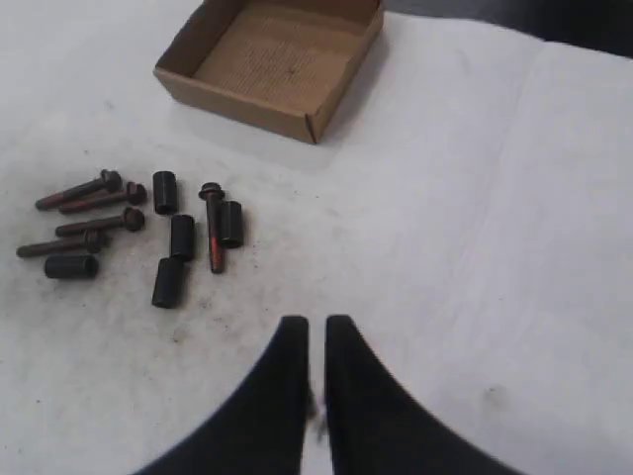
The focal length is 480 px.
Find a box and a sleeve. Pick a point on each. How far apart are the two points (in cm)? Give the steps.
Box: pixel (236, 103), depth ≈ 40.1 cm
Sleeve: pixel (232, 223), depth ≈ 36.5 cm
Offset across the image ≈ 9.9 cm
Depth offset = 40.1 − 36.5 = 3.6 cm
Straight-line distance = √(offset across the image² + depth offset²) = √(9.9² + 3.6²) = 10.5 cm
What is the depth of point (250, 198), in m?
0.391
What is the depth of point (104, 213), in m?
0.408
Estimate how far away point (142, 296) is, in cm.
36.6
